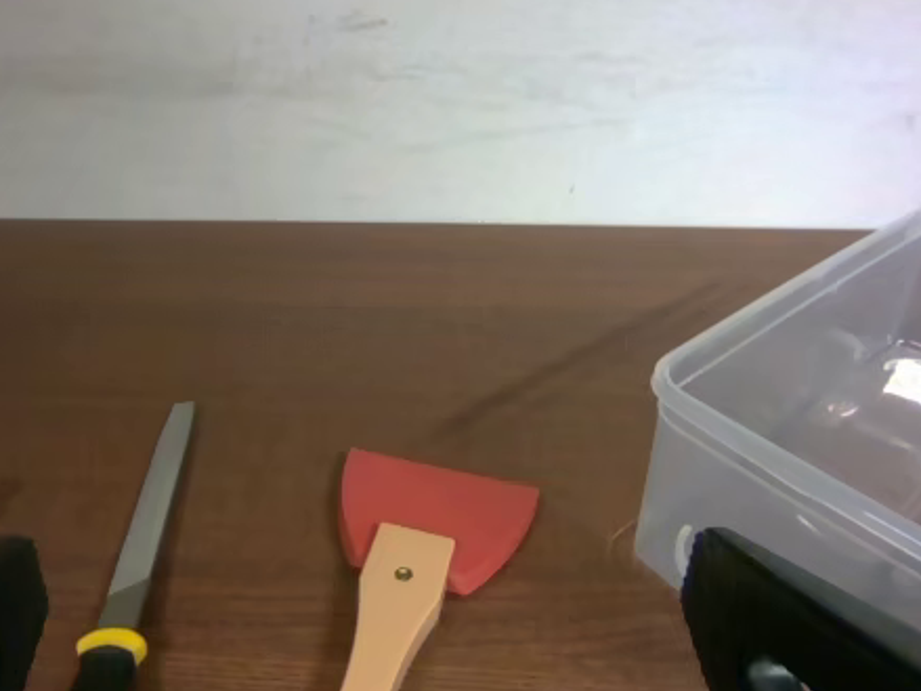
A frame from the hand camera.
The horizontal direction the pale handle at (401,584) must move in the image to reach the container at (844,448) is right.
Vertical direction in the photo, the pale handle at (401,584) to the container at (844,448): up.
